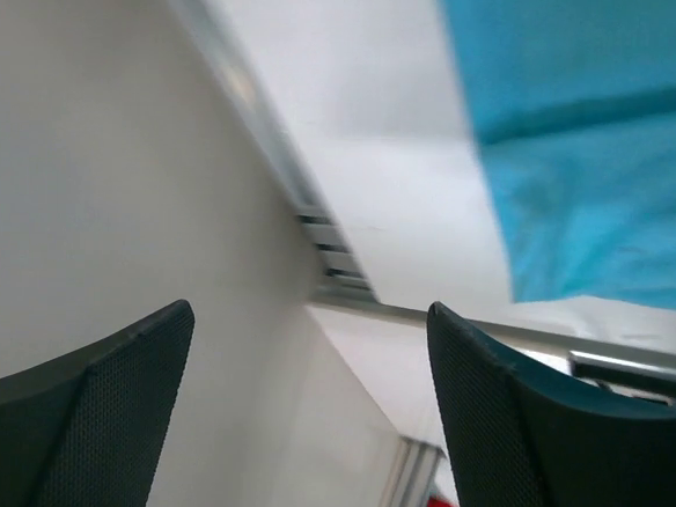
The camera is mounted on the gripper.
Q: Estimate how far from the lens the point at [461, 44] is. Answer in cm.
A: 15.7 centimetres
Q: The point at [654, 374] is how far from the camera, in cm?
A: 25.2 centimetres
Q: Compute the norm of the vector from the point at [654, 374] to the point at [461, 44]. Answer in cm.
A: 21.3 centimetres
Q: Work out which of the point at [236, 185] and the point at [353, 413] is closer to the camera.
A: The point at [236, 185]
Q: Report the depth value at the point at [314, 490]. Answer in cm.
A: 41.2 centimetres
